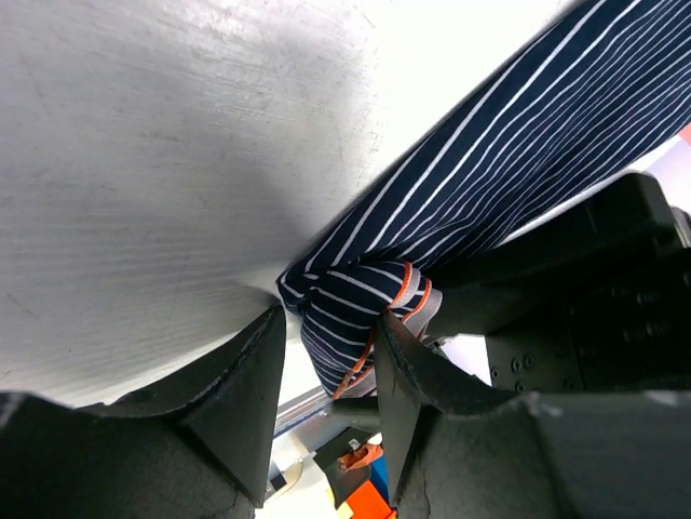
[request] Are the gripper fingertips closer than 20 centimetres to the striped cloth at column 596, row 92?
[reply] yep
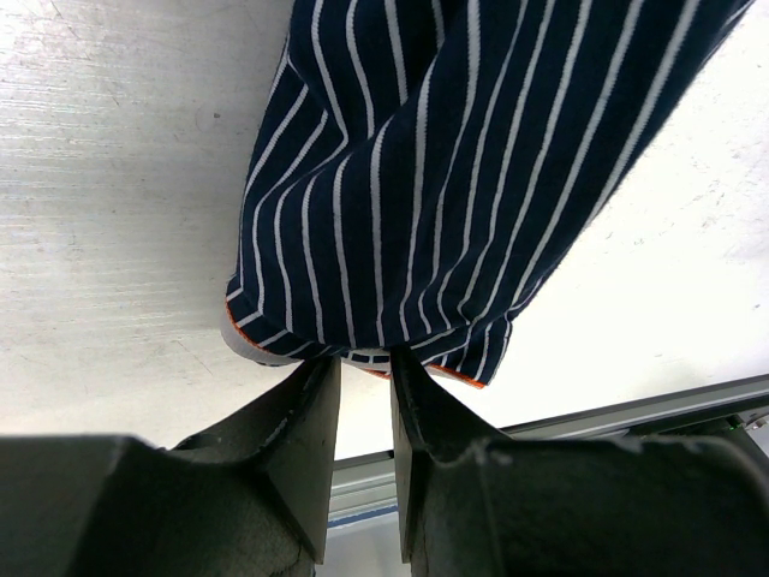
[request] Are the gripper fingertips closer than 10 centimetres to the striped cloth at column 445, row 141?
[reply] yep
